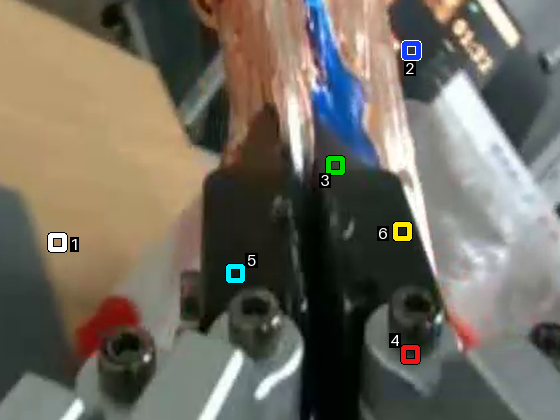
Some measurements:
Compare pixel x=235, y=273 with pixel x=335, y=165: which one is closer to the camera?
pixel x=235, y=273
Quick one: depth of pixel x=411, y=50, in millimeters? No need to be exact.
1583 mm
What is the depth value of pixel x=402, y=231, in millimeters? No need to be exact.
118 mm
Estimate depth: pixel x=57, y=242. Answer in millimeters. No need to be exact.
591 mm
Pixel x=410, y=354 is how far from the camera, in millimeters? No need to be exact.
98 mm
